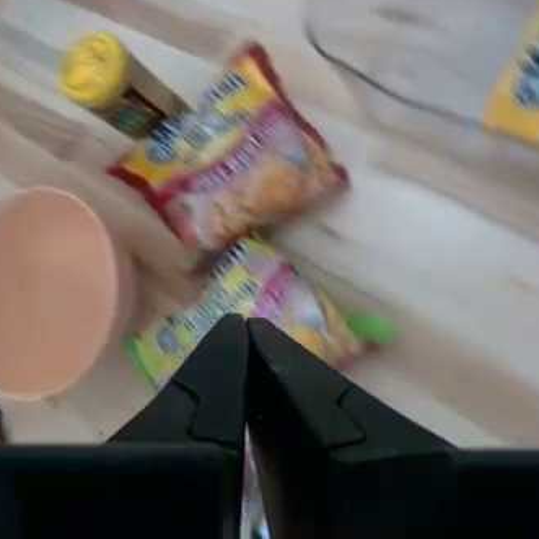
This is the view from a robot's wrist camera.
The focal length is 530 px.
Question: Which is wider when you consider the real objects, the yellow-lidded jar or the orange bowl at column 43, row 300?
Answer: orange bowl

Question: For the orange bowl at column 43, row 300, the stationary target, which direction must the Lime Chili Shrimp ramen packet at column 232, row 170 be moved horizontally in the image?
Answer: left

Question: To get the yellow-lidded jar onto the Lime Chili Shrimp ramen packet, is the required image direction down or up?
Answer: down

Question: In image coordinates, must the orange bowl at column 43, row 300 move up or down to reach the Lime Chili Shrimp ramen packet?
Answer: up

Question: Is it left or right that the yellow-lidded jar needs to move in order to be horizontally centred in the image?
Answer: right

